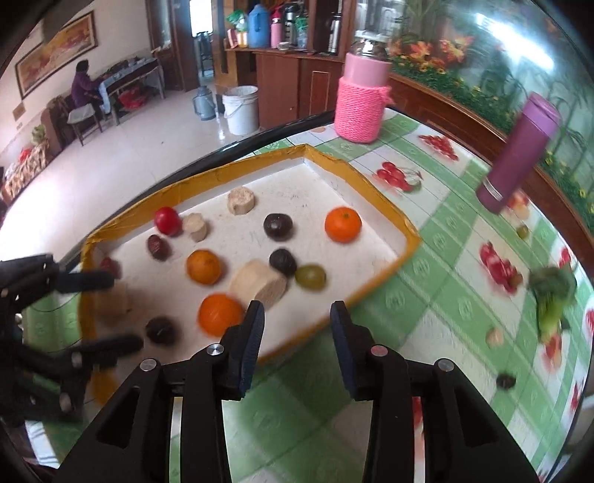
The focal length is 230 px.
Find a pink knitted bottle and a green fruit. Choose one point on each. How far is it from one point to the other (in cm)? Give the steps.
Pink knitted bottle: at (362, 108), depth ≈ 27.5 cm
Green fruit: at (311, 276), depth ≈ 18.3 cm
Gap across the image ≈ 24.0 cm
Depth gap = 27.5 - 18.3 = 9.2 cm
Distance = √(gap across the image² + depth gap²) = √(24.0² + 9.2²) = 25.7 cm
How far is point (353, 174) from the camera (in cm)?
22.0
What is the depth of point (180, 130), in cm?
181.9
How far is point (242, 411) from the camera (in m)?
0.137
